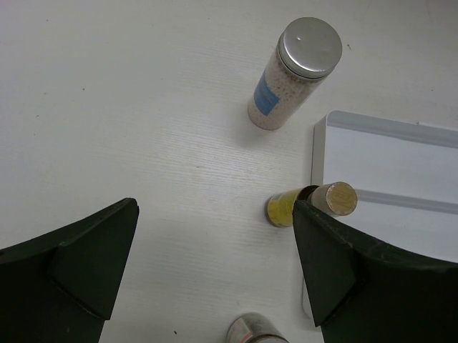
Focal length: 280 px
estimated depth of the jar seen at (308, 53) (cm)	25
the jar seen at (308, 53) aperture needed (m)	0.05
